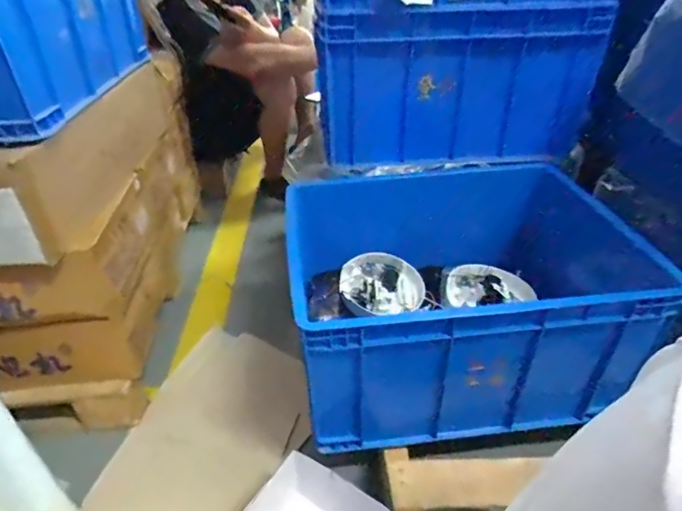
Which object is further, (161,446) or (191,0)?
(191,0)

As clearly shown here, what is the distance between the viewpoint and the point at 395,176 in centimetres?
92.7

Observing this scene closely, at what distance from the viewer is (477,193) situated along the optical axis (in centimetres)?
95.8

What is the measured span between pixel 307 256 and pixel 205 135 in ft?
2.716

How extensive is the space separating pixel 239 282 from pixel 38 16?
80.0cm

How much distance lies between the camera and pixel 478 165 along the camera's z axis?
93.4 cm

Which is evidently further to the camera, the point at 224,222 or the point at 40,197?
the point at 224,222

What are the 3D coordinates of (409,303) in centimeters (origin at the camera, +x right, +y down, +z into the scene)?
(14.0, 9.7, 94.1)

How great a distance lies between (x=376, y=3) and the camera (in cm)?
75.6

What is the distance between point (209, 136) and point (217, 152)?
0.222 ft

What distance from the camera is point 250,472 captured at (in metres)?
0.845

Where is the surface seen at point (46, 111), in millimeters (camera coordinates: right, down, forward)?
(-410, -201, 625)

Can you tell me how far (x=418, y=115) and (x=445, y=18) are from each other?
19.4 cm

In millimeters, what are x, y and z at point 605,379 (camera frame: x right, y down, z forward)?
(405, 191, 711)

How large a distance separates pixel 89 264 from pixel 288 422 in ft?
1.573

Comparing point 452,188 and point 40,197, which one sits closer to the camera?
point 40,197

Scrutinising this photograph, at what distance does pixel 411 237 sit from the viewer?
105.6 centimetres

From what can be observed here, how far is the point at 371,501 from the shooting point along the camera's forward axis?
2.180ft

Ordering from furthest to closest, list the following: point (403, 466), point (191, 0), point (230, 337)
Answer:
point (191, 0) → point (230, 337) → point (403, 466)

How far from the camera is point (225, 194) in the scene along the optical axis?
176.5 centimetres

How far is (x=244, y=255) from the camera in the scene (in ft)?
4.491

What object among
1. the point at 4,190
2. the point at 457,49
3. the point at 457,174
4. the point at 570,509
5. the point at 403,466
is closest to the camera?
the point at 570,509

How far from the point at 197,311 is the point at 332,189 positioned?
46.3 cm
